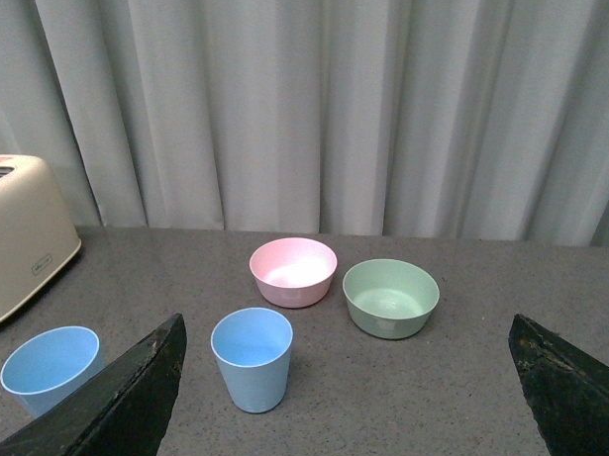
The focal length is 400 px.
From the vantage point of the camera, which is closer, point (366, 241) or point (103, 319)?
point (103, 319)

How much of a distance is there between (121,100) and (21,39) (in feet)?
0.47

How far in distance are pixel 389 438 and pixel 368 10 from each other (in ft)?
1.70

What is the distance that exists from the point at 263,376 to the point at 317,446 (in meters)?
0.09

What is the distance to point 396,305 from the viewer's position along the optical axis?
0.53 meters

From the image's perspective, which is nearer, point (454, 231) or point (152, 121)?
point (152, 121)

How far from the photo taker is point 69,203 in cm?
70.6

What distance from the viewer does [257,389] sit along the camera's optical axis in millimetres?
362

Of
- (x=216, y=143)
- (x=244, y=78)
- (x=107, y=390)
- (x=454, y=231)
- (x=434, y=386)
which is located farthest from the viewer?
(x=454, y=231)

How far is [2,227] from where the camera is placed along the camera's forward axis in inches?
19.27

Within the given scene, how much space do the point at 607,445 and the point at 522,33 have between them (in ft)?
2.11

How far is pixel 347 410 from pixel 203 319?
0.730 ft

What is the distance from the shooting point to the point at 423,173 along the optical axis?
67.2 cm

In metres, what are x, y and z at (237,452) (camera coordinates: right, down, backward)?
(-0.062, 0.207, -0.356)

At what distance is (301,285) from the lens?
574 mm

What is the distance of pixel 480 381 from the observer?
1.391ft

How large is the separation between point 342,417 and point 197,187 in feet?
1.46

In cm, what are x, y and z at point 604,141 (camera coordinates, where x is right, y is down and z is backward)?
(46.0, -13.2, -59.8)

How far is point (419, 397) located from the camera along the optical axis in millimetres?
406

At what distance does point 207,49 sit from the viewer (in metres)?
0.58

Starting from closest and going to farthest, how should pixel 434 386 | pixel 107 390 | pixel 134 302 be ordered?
pixel 107 390
pixel 434 386
pixel 134 302

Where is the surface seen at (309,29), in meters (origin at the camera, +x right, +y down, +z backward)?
(0.007, -0.273, -0.544)

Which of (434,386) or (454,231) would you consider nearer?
(434,386)
